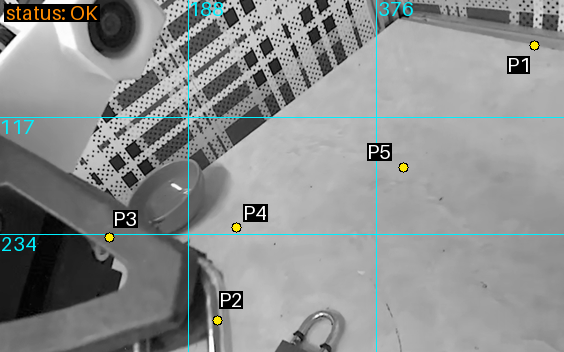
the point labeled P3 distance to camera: 10.1 centimeters.
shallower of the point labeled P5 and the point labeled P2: The point labeled P2.
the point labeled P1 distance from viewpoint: 57.1 centimeters.
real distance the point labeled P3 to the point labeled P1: 58.4 centimeters.
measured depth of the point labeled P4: 55.4 centimeters.
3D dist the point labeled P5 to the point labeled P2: 44.5 centimeters.
